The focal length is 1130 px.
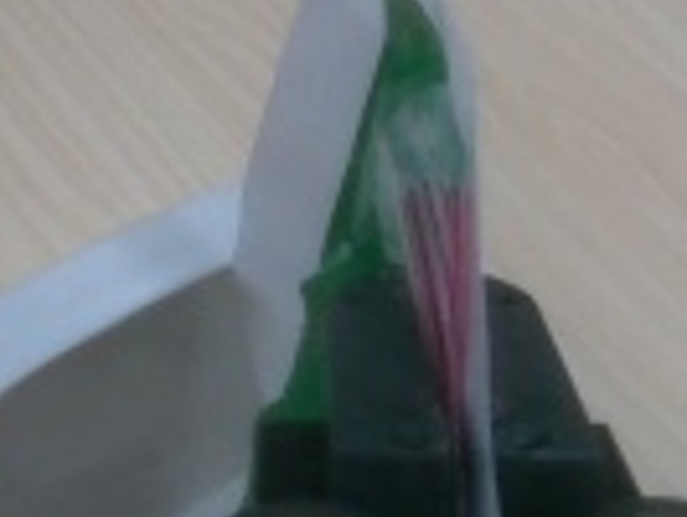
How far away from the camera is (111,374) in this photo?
0.445 ft

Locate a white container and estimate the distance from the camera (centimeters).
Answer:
(74,436), 14.1 centimeters

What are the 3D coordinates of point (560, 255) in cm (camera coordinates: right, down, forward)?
(7.0, -0.1, 36.8)

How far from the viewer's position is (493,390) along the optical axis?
0.087 metres

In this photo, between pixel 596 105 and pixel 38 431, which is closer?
pixel 38 431

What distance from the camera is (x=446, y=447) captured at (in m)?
0.081

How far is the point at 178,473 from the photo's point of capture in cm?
16.8

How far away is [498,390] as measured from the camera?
8.8 centimetres

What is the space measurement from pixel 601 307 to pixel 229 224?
253 millimetres

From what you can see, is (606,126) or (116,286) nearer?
(116,286)

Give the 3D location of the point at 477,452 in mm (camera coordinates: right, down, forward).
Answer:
(10, 14, 81)

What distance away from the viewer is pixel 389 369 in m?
0.091

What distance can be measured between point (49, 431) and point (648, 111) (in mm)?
321

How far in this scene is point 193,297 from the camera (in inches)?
5.02

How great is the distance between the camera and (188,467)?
0.558 feet

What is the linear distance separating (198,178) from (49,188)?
0.049 meters

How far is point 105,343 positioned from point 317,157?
0.108 ft
